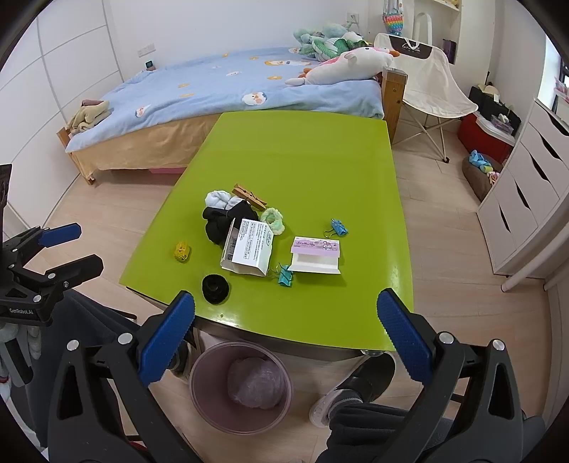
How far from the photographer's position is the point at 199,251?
1.047ft

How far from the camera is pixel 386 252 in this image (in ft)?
0.98

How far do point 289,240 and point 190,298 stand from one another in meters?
0.23

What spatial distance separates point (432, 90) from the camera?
0.92 meters

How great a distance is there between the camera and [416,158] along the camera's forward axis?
3.362 ft

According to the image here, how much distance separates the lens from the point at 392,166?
42.1 cm

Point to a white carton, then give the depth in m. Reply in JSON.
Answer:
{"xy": [249, 246], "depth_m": 0.271}

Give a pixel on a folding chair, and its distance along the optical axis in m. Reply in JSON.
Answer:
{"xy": [427, 71], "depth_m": 0.880}

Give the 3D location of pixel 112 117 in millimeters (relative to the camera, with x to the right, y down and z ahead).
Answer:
(-958, -628, 811)

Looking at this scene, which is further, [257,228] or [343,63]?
[343,63]

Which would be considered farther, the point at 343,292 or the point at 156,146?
the point at 156,146

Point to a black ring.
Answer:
(215, 284)

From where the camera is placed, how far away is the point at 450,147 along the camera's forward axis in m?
1.11

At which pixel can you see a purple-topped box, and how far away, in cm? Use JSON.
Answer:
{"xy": [316, 250], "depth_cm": 28.6}

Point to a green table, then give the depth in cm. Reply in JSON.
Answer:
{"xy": [302, 157], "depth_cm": 43.7}

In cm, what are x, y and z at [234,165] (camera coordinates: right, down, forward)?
(-10.5, -13.7, 44.0)

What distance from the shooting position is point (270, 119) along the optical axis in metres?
0.55

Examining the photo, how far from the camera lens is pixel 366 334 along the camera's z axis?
23.2 cm

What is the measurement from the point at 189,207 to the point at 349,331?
1.097ft

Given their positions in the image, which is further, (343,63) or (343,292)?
(343,63)

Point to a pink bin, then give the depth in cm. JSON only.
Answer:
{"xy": [242, 386], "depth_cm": 47.5}

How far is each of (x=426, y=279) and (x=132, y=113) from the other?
136.2cm

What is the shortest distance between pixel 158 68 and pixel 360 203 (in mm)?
2309
